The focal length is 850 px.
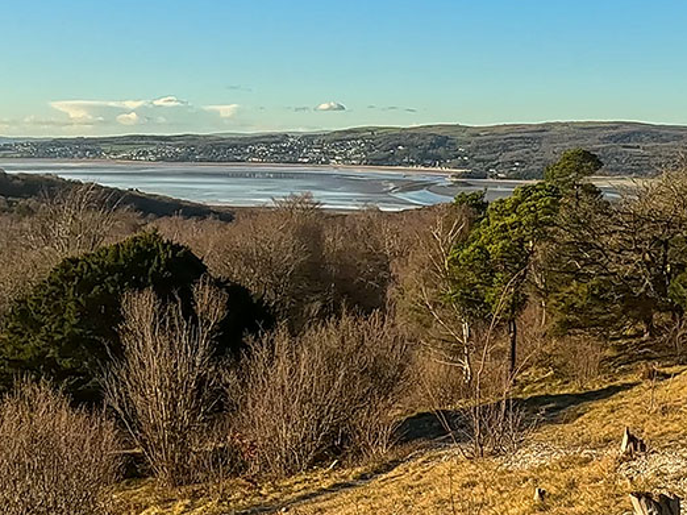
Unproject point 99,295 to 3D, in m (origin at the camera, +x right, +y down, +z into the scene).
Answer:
(-7.49, 1.20, 27.30)

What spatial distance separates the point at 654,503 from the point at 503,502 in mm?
4131

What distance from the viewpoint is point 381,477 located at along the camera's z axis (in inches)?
833

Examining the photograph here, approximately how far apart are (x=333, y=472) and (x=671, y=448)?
906cm

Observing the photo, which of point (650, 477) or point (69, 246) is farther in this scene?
point (69, 246)

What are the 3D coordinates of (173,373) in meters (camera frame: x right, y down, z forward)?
(-4.40, 3.03, 22.80)

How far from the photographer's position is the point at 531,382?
3566 centimetres

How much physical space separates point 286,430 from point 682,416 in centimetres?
1014

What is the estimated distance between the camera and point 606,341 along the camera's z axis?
36507 mm

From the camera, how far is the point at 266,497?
2033 centimetres

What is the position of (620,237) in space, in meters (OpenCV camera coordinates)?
(11.49, -0.82, 34.57)

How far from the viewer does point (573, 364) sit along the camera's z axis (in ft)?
115

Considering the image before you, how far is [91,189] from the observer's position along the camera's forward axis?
72469 millimetres

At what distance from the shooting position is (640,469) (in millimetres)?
15135

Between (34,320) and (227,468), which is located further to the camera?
(34,320)

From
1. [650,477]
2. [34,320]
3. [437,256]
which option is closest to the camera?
[650,477]

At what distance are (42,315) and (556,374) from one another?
20.0 meters

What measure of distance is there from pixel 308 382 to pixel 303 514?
6158mm

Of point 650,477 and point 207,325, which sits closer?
point 650,477

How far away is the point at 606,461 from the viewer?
16511mm

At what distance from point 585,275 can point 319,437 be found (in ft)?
51.4

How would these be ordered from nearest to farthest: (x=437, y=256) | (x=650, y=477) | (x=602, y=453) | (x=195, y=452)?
(x=650, y=477), (x=602, y=453), (x=195, y=452), (x=437, y=256)

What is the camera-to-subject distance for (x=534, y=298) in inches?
1472
